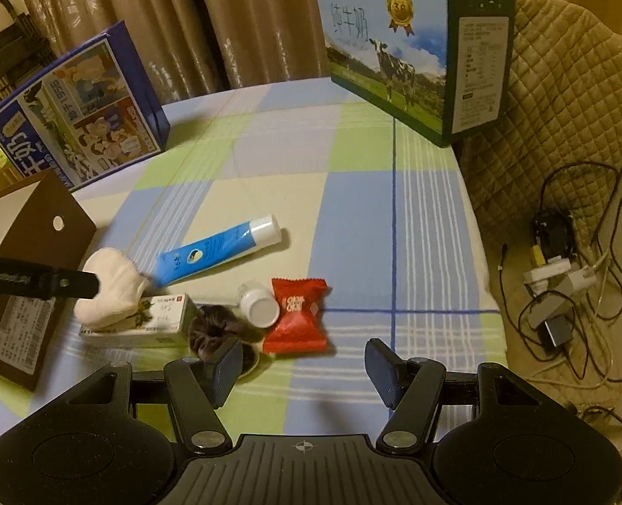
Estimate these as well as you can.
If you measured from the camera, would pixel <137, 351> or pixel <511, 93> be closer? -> pixel <137, 351>
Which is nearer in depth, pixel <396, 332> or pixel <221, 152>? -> pixel <396, 332>
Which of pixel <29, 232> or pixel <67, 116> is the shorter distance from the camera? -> pixel <29, 232>
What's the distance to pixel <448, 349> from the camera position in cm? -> about 22.8 centimetres
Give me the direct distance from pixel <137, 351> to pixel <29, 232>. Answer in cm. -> about 19.6 centimetres
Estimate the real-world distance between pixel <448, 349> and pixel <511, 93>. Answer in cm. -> about 45.3 centimetres
